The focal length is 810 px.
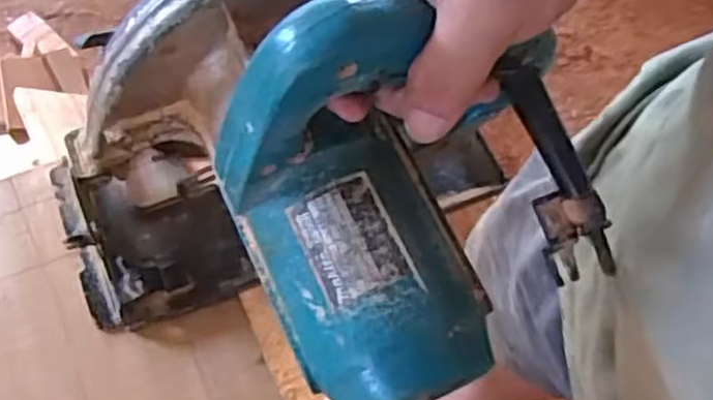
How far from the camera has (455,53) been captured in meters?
0.319

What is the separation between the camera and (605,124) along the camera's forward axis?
1.880ft

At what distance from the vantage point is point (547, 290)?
63.4cm

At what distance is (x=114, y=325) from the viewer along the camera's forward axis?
17.23 inches

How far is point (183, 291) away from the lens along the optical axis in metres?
0.452

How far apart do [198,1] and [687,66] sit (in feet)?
1.094

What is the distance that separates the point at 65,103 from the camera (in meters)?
1.305

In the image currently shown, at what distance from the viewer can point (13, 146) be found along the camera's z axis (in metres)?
1.303

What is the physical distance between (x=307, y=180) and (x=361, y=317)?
0.066 meters

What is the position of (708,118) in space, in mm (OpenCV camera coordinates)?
(146, -36, 361)

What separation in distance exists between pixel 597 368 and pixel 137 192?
29.2 centimetres

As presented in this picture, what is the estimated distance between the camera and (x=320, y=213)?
364 mm

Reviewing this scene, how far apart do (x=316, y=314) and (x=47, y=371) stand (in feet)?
0.542

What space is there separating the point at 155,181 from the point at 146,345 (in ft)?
0.330

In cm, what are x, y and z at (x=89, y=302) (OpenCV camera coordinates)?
(-15.1, 5.8, 44.5)

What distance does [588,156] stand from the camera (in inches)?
22.69

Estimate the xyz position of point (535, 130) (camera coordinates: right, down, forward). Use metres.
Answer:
(0.083, -0.034, 0.395)
